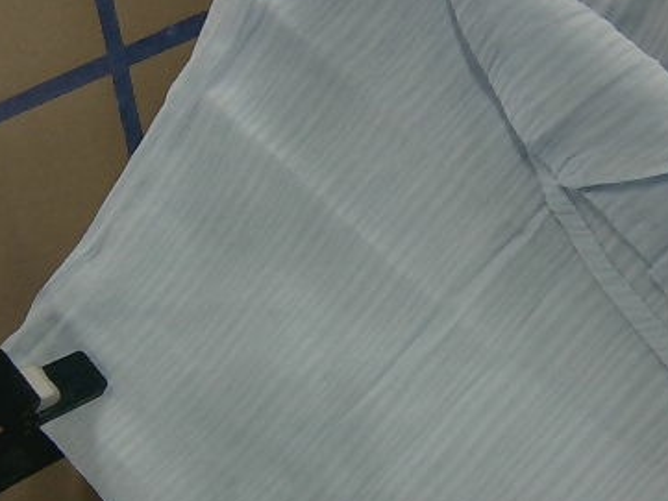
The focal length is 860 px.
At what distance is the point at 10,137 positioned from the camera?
42.3 cm

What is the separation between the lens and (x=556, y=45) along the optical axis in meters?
0.305

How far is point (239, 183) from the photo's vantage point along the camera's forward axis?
0.367 metres

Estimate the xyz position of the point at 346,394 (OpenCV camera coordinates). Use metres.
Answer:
(0.005, 0.057, 0.342)

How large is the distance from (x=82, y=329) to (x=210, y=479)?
9.4cm

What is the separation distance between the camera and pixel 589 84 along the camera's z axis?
11.86 inches

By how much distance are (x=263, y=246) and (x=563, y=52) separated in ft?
0.474

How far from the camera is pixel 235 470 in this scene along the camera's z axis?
1.195 feet

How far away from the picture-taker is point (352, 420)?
340 mm

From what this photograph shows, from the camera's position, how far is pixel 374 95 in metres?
0.342

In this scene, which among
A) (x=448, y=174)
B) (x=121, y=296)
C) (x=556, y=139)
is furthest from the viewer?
(x=121, y=296)

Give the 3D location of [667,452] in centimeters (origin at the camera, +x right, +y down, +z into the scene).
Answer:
(11.5, 7.0, 29.2)

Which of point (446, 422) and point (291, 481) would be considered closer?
point (446, 422)

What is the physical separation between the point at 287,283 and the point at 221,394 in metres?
0.057

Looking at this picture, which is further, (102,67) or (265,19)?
(102,67)

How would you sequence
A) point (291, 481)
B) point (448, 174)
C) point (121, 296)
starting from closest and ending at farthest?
1. point (448, 174)
2. point (291, 481)
3. point (121, 296)

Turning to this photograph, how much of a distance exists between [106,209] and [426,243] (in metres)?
0.156

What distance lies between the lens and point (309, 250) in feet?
1.156

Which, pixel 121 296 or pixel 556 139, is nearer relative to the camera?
pixel 556 139

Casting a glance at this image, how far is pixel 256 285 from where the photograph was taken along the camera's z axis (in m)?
0.363

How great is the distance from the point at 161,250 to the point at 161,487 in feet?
0.340

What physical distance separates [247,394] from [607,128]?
0.181 meters

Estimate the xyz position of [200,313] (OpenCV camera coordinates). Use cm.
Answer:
(-5.8, 2.7, 37.4)
